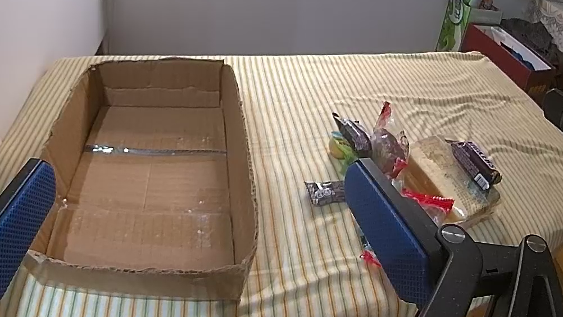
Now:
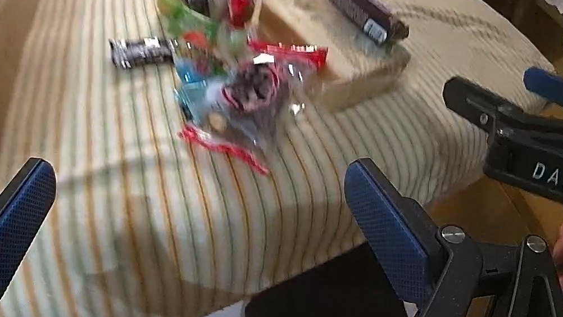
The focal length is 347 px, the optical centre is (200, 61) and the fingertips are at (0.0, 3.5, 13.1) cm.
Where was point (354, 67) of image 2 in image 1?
[467, 210]
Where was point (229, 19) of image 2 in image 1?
[391, 172]
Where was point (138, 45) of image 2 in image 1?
[327, 188]
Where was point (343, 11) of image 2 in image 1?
[462, 164]
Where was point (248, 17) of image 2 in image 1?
[401, 169]
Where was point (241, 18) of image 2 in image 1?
[398, 171]
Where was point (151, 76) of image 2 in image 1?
[336, 212]
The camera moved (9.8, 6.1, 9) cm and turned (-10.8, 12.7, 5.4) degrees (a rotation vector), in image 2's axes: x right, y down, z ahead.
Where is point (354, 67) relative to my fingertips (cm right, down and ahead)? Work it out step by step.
Match in image 1: (467, 210)
Lens distortion: too large to triangulate
Depth ≈ 19.8 cm
Right of the camera ≈ 9.5 cm
Down from the camera ≈ 0.4 cm
From the fingertips = (right, down, depth) - fingertips = (9.5, 0.4, 19.8) - (0.0, 3.5, 13.1) = (9.5, -3.1, 6.7) cm
If I closed now, would that point be between the fingertips? no
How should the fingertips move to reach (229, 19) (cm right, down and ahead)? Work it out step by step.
Match in image 1: (391, 172)
Lens distortion: too large to triangulate
Depth ≈ 23.1 cm
Right of the camera = (x - centre x) × depth / focal length = (229 - 200) × 23.1 / 347 = 1.9 cm
Down from the camera = (y - centre y) × depth / focal length = (19 - 61) × 23.1 / 347 = -2.8 cm
From the fingertips = (right, down, depth) - fingertips = (1.9, -2.8, 23.1) - (0.0, 3.5, 13.1) = (1.9, -6.3, 10.0) cm
If I closed now, would that point be between the fingertips? no
